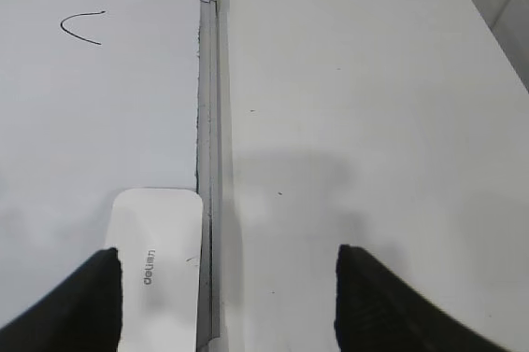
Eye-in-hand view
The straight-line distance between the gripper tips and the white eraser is 17 cm.
